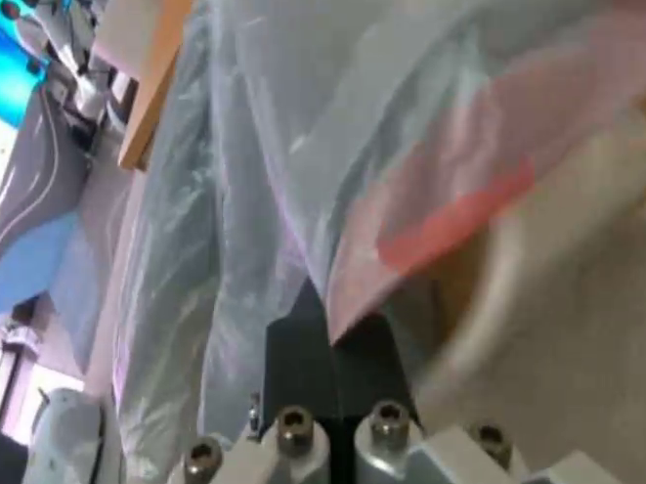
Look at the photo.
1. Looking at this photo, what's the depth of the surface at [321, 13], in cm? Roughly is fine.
15
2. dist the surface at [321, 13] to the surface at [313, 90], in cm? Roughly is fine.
2
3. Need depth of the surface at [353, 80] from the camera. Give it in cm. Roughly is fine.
14
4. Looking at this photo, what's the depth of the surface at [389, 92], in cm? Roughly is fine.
13
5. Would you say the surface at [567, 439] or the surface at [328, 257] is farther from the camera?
surface at [567, 439]
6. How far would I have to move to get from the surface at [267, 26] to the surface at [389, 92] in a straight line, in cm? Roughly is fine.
4
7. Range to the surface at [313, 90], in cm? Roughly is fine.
14
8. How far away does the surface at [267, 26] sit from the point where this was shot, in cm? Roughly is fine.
15
